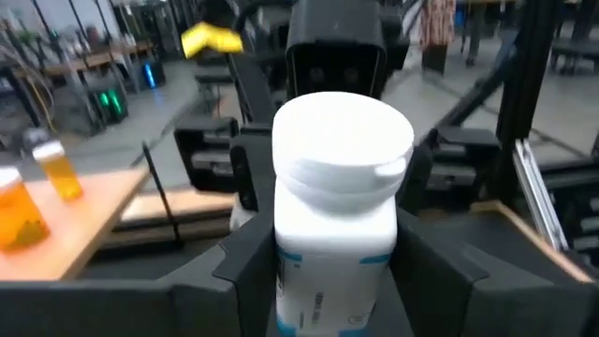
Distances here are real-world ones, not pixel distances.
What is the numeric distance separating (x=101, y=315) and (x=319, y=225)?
5.4 centimetres

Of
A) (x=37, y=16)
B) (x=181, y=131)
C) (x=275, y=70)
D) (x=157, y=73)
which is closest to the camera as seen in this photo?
(x=181, y=131)

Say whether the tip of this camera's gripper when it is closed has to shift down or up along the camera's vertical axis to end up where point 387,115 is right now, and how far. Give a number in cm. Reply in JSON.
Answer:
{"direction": "up", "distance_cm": 3.6}

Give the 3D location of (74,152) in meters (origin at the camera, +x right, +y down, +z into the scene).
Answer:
(-2.515, -0.218, 3.315)

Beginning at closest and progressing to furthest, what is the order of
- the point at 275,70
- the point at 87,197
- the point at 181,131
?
1. the point at 181,131
2. the point at 275,70
3. the point at 87,197

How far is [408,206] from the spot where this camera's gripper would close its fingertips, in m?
0.08

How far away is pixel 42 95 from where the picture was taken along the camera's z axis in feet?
11.74

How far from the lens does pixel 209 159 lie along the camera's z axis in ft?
0.61

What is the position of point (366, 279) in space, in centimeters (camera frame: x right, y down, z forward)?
(1.9, 3.2, 9.0)

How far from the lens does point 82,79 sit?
390.5 centimetres

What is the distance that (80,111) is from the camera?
381.1cm

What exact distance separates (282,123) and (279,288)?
0.175 ft

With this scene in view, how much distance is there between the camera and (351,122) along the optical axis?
0.279 feet

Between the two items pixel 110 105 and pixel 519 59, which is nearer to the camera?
pixel 519 59

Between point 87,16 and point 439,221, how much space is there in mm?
4943

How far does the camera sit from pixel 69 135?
3770mm

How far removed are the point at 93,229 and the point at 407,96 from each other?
3504 mm

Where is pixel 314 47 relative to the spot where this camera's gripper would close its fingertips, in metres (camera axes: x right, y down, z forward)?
(-0.005, -0.076, 0.028)

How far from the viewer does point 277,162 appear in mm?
85

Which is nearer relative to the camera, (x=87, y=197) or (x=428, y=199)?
(x=428, y=199)

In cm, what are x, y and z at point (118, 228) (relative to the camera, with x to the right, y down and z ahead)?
(-31.2, 9.7, 51.1)

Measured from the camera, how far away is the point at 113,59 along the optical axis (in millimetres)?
4146

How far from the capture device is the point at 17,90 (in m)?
3.43

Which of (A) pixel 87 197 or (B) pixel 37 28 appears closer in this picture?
(A) pixel 87 197

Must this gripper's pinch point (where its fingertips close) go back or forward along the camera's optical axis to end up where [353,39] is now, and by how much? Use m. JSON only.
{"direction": "forward", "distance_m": 0.025}

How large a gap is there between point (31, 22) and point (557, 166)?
4929 mm

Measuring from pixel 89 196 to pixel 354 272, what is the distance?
0.37 m
